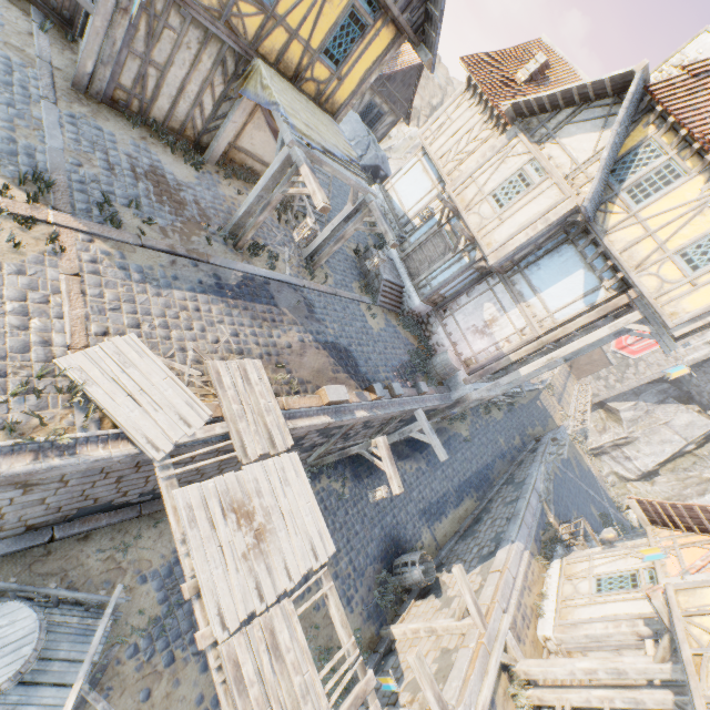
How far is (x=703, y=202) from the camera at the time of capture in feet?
31.5

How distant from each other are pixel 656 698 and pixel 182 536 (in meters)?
9.73

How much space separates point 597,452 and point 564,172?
3768cm

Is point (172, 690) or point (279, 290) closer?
point (172, 690)

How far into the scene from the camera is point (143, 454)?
5.41 meters

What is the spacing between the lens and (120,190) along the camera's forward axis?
7625 millimetres

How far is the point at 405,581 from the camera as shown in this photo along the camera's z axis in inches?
456

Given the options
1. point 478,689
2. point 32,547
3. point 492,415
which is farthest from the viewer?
point 492,415

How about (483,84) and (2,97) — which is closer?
(2,97)

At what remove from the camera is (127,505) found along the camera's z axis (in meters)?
7.27

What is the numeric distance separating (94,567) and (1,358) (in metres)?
4.56

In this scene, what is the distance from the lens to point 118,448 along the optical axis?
16.9ft

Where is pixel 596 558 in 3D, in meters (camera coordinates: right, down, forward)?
(8.30, 7.01, 12.22)

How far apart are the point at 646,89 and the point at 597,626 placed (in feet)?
49.6

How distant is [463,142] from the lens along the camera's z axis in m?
15.2

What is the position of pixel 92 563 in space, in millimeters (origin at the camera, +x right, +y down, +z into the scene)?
(-5058, 4010, 6844)

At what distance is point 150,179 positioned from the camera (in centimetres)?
844

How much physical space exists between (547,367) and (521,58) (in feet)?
43.0

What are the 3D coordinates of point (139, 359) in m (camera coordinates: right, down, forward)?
(-3.60, 0.08, 5.92)

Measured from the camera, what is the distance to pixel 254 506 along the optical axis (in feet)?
19.4

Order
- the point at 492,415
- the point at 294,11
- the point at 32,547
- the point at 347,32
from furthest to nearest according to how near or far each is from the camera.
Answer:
the point at 492,415
the point at 347,32
the point at 294,11
the point at 32,547

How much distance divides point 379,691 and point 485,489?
10744mm
